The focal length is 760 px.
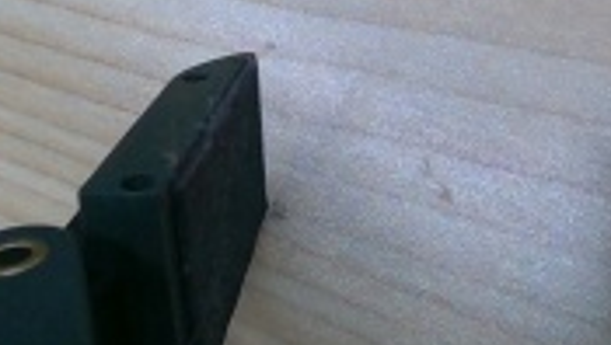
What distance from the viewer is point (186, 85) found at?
0.288 ft

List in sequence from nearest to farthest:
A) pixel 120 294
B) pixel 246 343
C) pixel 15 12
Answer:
pixel 120 294
pixel 246 343
pixel 15 12

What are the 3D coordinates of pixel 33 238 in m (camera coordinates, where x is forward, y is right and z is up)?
(0.070, -0.023, -0.005)

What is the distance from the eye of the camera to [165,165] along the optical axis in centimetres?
7.1

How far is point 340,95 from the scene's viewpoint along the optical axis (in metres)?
0.117

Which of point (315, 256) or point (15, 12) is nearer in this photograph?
point (315, 256)

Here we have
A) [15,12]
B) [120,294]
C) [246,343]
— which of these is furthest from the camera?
[15,12]

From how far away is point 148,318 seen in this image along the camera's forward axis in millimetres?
71

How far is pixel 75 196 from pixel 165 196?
0.174 feet

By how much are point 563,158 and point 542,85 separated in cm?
1.3

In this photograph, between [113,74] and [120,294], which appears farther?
[113,74]

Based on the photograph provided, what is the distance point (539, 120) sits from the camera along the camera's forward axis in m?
0.112

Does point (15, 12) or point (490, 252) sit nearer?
point (490, 252)

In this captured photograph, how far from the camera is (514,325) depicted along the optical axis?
0.101 metres

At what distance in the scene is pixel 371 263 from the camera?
0.349ft

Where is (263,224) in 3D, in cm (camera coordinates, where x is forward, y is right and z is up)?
(11.1, -0.5, -0.7)

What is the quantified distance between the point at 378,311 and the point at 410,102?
0.032m

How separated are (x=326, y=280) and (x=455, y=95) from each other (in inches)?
1.34

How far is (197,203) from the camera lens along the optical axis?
0.073m

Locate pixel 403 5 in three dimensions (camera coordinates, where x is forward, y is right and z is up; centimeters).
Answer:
(12.2, 1.6, 2.8)

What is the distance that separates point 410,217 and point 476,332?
18 mm

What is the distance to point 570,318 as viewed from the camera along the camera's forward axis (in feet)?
0.329

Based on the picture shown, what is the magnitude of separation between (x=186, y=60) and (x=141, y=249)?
0.059 m
